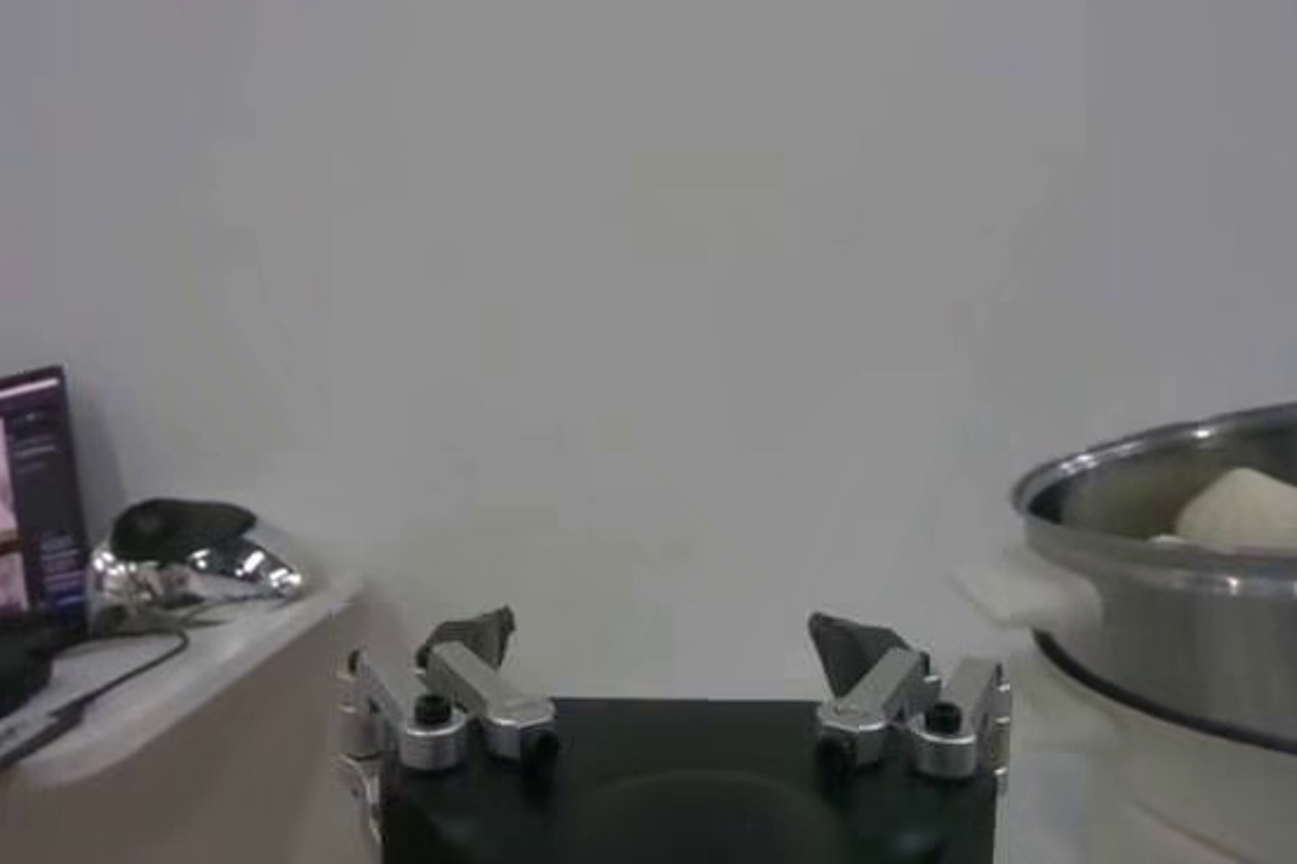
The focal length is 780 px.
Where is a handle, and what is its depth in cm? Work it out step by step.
Location: (1027, 594)
Edges: (969, 565), (1089, 625)
Apparent span = sqrt((1089 - 969)^2 + (625 - 565)^2) = 134 px
True span ≈ 6.1 cm
Depth = focal length * true span / apparent span = 780 * 6.1 / 134 = 35.5 cm
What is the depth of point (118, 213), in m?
0.674
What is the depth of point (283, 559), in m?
0.649
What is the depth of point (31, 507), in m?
0.665
